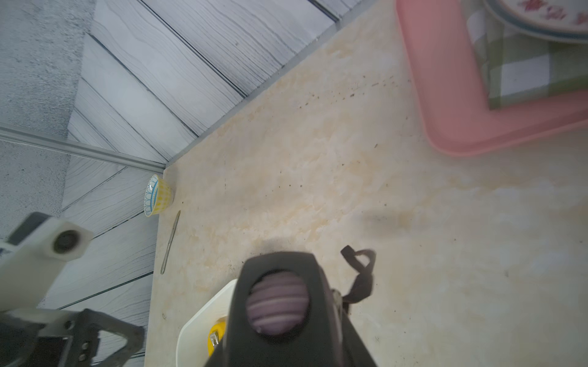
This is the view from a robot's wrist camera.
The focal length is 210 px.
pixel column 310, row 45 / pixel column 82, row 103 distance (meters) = 0.531
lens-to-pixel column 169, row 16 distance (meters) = 0.323
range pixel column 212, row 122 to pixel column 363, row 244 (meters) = 0.493
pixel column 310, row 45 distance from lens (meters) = 0.362
